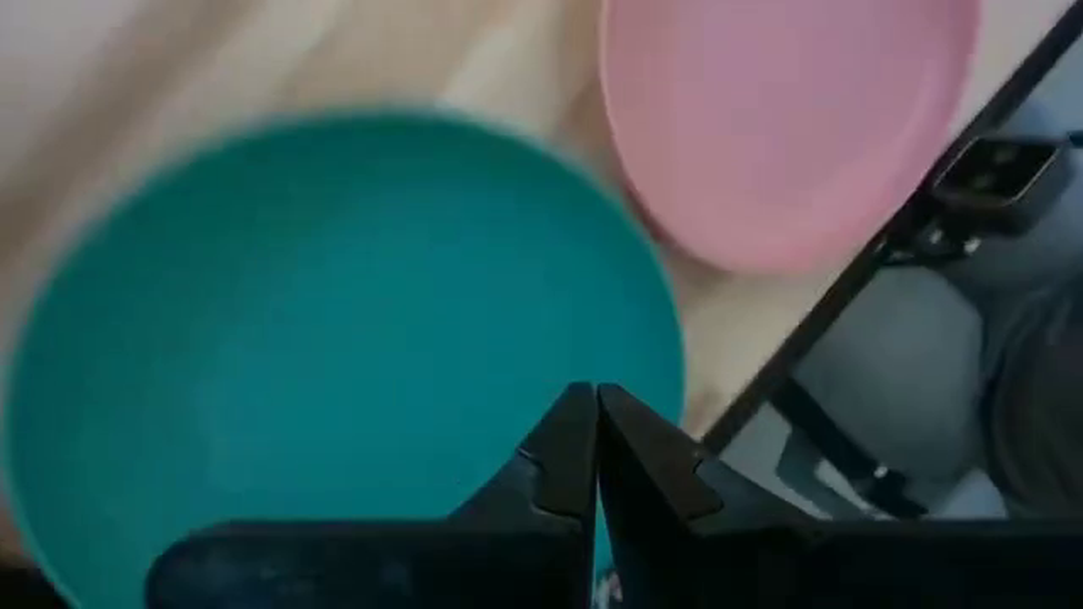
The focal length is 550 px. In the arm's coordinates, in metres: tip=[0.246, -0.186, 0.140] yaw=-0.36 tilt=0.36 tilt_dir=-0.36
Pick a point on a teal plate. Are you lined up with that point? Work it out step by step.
Teal plate: at (317, 327)
Where the gripper would land: (453, 249)
Gap right in the image ~ -0.060 m
Gap up in the image ~ -0.029 m
Image right, in the arm's axes = (cos(yaw), sin(yaw)) = (cos(-0.36), sin(-0.36)) = (0.936, -0.352)
Image up, in the arm's axes = (-sin(yaw), cos(yaw)) = (0.352, 0.936)
Move = gap right * image right + gap up * image up = -0.060 * (0.936, -0.352) + (-0.029) * (0.352, 0.936) = (-0.066, -0.006) m
New position = tip + move = (0.246, -0.186) + (-0.066, -0.006) = (0.180, -0.192) m
Length of the move = sqrt((-0.066)**2 + (-0.006)**2) = 0.066 m
Lined up (within 0.02 m)? 0.066 >= 0.02, so no
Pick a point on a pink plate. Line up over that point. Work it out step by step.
Pink plate: at (784, 98)
Where the gripper would land: (453, 249)
Gap right in the image ~ 0.157 m
Gap up in the image ~ 0.061 m
Image right, in the arm's axes = (cos(yaw), sin(yaw)) = (cos(-0.36), sin(-0.36)) = (0.936, -0.352)
Image up, in the arm's axes = (-sin(yaw), cos(yaw)) = (0.352, 0.936)
Move = gap right * image right + gap up * image up = 0.157 * (0.936, -0.352) + 0.061 * (0.352, 0.936) = (0.168, 0.002) m
New position = tip + move = (0.246, -0.186) + (0.168, 0.002) = (0.414, -0.184) m
Length of the move = sqrt(0.168**2 + 0.002**2) = 0.168 m
Lined up already (within 0.02 m)? 0.168 >= 0.02, so no
